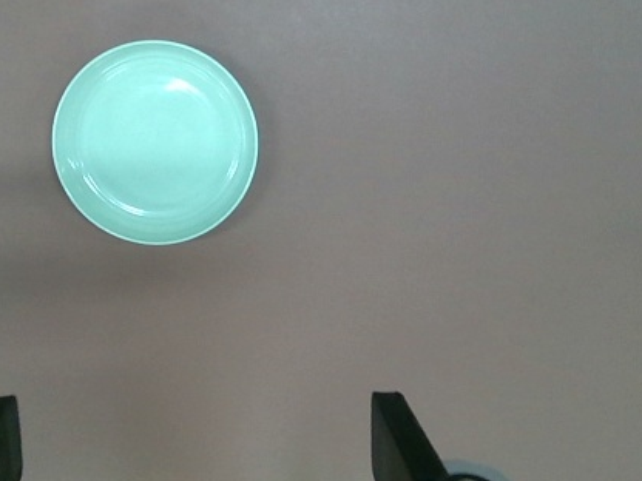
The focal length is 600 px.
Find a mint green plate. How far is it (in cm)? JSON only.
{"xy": [155, 122], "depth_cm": 59.3}
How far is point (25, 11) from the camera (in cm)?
57.6
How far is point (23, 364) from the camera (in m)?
0.641
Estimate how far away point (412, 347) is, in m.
0.641
